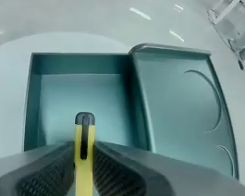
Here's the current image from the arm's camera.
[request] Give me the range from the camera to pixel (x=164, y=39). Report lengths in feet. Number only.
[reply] 5.4
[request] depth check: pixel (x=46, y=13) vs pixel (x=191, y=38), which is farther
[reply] pixel (x=191, y=38)
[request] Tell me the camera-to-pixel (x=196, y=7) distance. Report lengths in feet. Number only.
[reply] 7.7
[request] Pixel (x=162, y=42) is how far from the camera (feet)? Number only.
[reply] 5.3
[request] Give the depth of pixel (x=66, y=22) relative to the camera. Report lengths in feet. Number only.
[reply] 4.1
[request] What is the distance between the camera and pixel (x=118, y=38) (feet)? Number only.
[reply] 4.6
